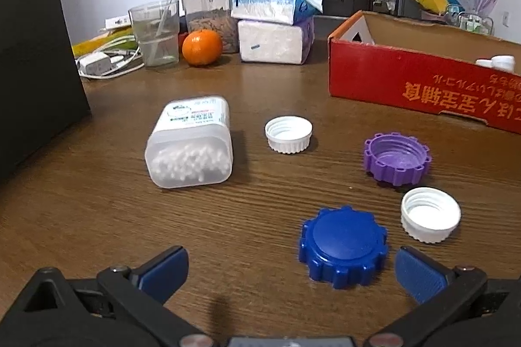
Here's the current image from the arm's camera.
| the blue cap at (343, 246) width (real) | 5.2 centimeters |
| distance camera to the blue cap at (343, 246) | 17.8 centimeters |
